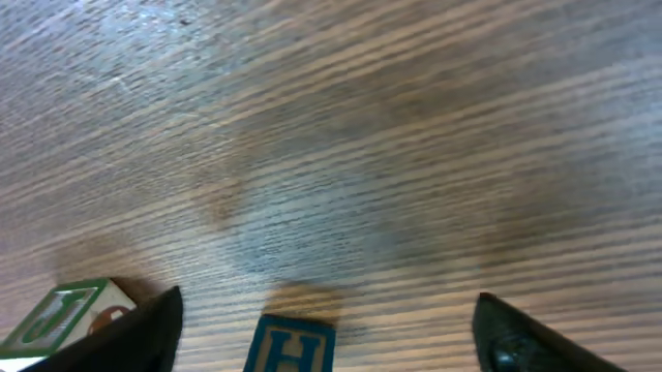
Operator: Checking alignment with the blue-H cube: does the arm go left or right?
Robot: Left, no doubt.
